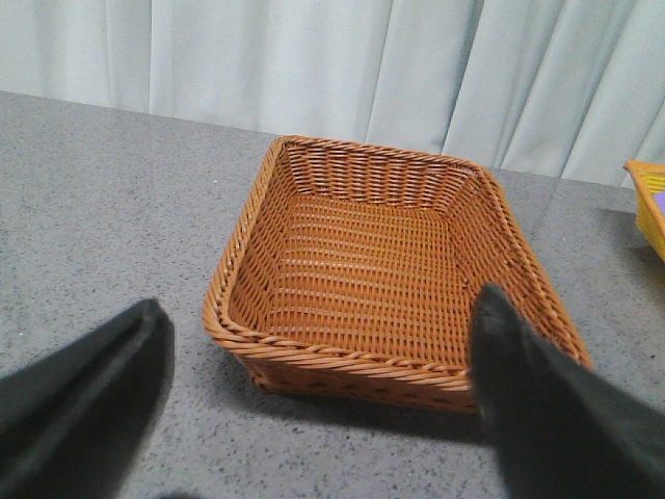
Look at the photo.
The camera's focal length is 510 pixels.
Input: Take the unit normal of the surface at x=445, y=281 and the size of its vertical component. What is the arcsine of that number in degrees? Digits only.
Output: 90
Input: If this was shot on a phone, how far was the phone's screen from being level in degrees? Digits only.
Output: 58
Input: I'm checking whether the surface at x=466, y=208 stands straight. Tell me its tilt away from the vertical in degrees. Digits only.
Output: 23
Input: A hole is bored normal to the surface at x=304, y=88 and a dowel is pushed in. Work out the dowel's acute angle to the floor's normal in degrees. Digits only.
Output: 88
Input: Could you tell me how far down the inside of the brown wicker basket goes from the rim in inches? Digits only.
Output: 2.2
